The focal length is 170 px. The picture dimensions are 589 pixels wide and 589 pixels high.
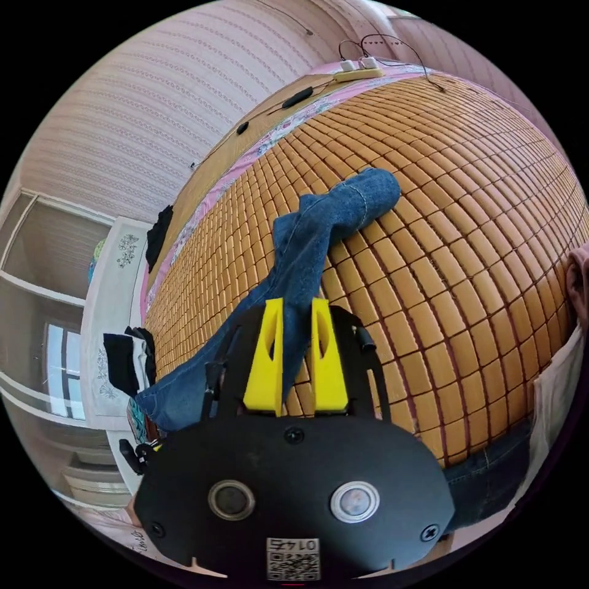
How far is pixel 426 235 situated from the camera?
0.122 m

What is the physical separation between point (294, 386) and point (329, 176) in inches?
10.63

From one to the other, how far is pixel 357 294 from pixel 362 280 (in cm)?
1.4

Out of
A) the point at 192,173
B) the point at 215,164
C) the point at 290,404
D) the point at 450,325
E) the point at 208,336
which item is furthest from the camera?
the point at 192,173

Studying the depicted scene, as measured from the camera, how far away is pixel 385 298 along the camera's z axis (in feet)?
0.451

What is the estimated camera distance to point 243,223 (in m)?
0.298

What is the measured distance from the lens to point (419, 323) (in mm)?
117

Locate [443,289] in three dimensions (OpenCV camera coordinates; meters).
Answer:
(0.119, -0.010, 0.109)

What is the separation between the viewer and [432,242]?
0.118 metres

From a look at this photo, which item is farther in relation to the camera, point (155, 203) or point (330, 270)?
point (155, 203)

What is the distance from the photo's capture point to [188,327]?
0.369 m

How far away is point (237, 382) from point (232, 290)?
229 mm

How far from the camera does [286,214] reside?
0.229 m

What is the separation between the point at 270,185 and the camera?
0.275 meters

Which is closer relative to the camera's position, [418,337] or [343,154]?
[418,337]

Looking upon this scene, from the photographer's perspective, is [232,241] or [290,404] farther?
[232,241]

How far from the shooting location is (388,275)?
139 millimetres

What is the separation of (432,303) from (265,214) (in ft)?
0.868

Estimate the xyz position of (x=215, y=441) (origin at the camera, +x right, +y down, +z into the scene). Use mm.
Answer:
(-25, 44, 40)

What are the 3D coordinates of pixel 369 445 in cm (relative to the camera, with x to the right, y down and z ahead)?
(2.2, 4.4, 3.9)

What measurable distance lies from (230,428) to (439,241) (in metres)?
0.187

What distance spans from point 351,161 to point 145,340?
0.887 m

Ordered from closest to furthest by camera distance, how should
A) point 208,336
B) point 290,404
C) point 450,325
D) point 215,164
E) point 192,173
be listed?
point 450,325, point 290,404, point 208,336, point 215,164, point 192,173
